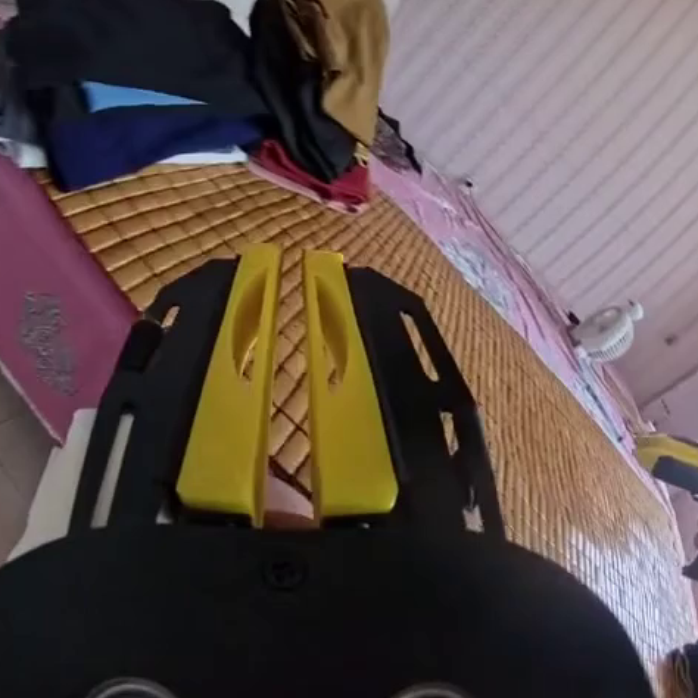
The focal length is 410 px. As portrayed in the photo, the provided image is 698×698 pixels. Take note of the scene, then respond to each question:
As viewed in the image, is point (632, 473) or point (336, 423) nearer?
point (336, 423)

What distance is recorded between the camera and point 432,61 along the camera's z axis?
1.64m

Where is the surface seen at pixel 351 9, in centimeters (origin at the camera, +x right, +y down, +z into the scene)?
(1.4, -42.3, 40.5)

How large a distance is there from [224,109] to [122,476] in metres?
0.42

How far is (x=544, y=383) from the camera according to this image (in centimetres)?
95.8

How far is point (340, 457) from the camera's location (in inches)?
2.90

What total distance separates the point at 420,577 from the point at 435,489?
0.060 feet

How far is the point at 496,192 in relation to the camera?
1.88 meters

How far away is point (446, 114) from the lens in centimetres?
175.3

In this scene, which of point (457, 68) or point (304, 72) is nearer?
point (304, 72)

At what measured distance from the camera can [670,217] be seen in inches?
66.19

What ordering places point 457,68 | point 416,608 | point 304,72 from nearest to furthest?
1. point 416,608
2. point 304,72
3. point 457,68

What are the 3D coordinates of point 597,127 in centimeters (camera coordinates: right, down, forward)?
(122.2, -96.3, 158.7)

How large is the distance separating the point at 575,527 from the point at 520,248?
64.22 inches

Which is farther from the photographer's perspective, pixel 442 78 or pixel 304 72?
pixel 442 78

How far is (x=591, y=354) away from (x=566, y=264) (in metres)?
0.73

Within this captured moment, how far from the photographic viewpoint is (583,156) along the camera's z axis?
5.499ft

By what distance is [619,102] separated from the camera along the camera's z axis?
4.905 ft

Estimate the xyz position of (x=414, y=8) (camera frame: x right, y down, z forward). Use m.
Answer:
(0.367, -1.592, 1.520)

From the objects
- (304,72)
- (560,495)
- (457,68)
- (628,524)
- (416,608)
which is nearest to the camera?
(416,608)

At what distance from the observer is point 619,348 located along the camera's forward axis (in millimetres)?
1382

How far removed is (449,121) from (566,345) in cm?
117.6

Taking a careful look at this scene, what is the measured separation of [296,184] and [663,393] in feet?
8.28
